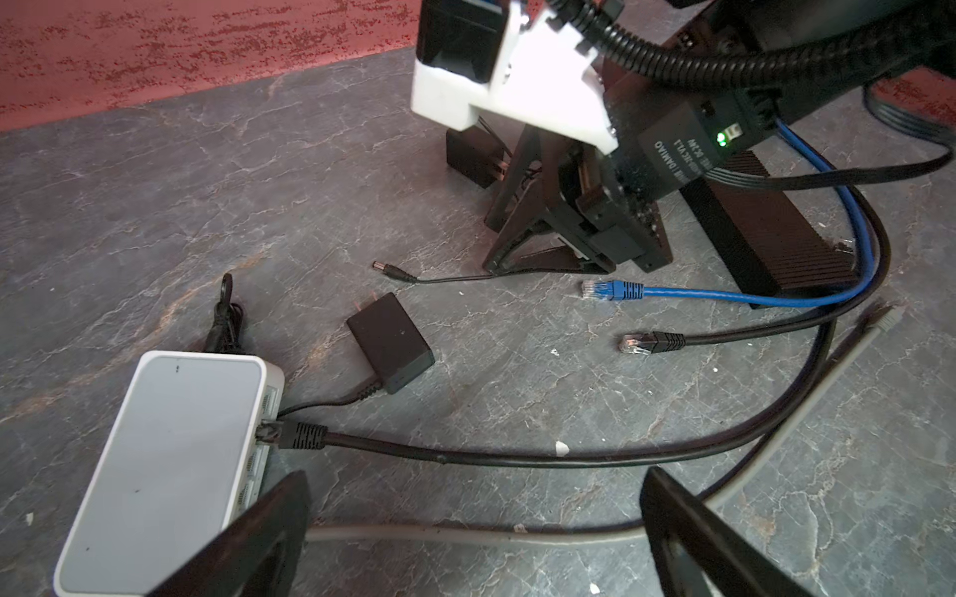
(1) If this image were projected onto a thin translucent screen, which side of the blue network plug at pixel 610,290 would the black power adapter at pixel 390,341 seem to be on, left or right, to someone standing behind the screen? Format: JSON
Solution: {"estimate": "right"}
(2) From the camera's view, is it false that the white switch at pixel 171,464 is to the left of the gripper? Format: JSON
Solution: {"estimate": "no"}
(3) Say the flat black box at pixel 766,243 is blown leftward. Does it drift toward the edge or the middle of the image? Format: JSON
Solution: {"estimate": "the middle"}
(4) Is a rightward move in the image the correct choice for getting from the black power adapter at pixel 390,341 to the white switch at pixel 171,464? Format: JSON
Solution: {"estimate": "no"}
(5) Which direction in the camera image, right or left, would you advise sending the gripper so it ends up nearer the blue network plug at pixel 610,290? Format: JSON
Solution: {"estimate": "right"}
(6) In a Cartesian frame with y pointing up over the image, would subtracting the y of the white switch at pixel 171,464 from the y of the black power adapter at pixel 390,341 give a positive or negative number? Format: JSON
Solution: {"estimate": "positive"}
